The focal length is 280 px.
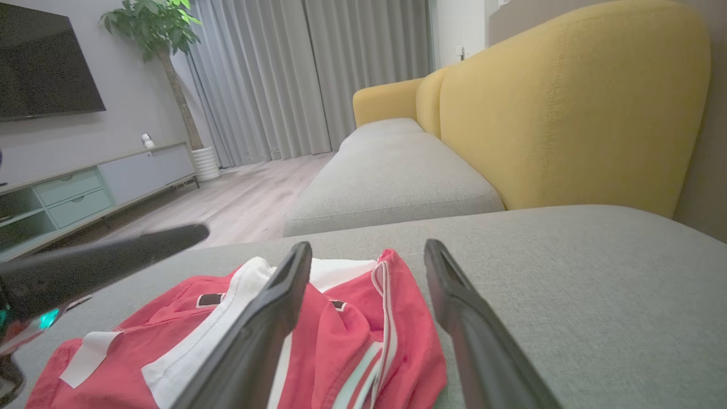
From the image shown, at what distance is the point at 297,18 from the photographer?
3223 millimetres

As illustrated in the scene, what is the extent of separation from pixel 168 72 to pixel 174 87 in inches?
6.33

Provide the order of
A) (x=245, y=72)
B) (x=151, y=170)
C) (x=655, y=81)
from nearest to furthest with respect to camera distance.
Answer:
(x=655, y=81) < (x=151, y=170) < (x=245, y=72)

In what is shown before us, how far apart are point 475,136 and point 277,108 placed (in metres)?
3.374

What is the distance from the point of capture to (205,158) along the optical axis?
3245 millimetres

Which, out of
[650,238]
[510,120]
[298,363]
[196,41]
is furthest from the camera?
[196,41]

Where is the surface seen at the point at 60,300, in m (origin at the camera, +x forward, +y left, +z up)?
(0.115, 0.131, -0.031)

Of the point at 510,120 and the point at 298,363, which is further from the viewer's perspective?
the point at 510,120

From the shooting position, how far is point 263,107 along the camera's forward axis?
364.2cm

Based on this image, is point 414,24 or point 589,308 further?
point 414,24

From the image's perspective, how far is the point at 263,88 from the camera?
3.532 m

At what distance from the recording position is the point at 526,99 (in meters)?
0.554

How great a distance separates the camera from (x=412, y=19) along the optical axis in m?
3.186

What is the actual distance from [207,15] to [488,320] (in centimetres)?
446.3

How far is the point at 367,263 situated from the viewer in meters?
0.312

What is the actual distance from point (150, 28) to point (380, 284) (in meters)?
3.720

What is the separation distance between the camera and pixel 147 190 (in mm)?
2355

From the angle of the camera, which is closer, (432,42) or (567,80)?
(567,80)

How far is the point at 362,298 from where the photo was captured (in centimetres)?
25.2

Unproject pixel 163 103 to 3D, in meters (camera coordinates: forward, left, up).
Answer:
(3.029, 2.216, 1.368)

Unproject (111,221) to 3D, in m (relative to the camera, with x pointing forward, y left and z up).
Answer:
(2.317, 2.143, 0.048)

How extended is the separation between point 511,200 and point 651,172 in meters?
0.250

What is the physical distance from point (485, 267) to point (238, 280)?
0.839 feet
